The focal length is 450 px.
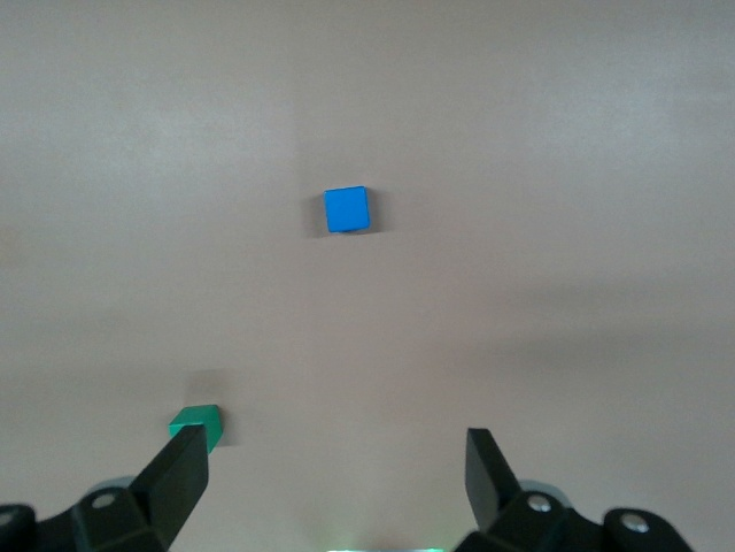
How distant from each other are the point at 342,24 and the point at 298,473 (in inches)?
23.91

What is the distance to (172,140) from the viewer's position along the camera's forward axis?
558mm

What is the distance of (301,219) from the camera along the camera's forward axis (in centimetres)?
57.6

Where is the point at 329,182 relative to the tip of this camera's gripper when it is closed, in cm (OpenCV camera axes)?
(-4.2, -18.1, 40.2)

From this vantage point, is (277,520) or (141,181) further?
(277,520)

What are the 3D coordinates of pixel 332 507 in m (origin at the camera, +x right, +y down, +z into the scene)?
(-0.057, 0.345, 0.663)

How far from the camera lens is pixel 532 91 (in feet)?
1.767

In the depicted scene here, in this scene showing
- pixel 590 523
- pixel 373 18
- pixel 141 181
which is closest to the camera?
pixel 590 523

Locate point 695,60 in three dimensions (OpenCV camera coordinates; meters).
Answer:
(0.390, -0.261, 0.528)

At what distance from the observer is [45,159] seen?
56.6 centimetres

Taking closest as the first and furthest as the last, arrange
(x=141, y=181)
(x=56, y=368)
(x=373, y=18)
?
(x=373, y=18)
(x=141, y=181)
(x=56, y=368)

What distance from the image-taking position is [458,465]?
0.644 m

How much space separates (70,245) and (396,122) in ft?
1.508

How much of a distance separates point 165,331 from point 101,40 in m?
0.373

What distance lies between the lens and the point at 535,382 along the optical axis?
24.24 inches

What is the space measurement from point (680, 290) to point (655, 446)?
0.231 meters

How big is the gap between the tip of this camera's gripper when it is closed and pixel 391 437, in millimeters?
504

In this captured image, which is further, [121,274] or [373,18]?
[121,274]

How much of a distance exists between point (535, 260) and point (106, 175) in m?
0.568

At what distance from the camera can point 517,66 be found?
1.749 feet

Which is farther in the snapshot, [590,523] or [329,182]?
[329,182]

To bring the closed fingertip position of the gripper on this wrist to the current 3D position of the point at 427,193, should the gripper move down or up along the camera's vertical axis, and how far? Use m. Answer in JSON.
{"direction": "up", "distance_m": 0.167}

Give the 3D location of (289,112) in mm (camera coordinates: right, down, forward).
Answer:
(-100, -205, 549)

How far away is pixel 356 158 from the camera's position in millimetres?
559

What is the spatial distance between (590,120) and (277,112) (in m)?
0.387

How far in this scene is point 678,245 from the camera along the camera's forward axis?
1.882 ft

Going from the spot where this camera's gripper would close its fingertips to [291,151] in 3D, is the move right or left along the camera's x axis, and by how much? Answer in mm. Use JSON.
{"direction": "left", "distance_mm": 89}
